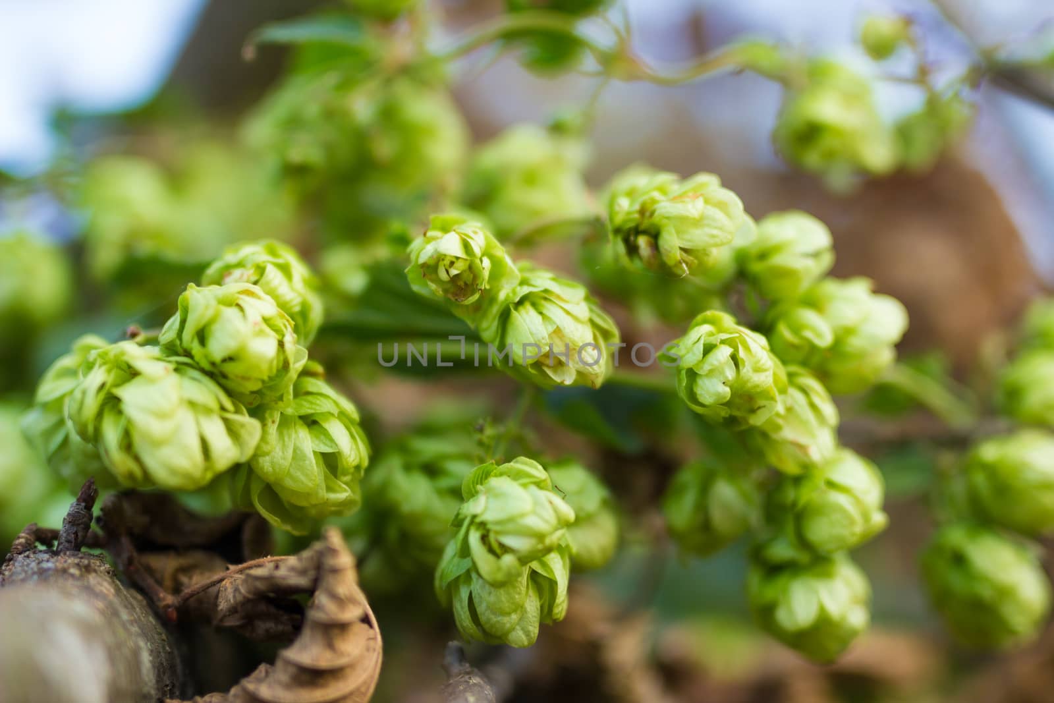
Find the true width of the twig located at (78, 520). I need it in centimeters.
0.4 centimeters
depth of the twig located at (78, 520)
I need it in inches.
6.5 inches
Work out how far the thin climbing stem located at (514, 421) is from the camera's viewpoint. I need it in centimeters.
18.9 centimeters
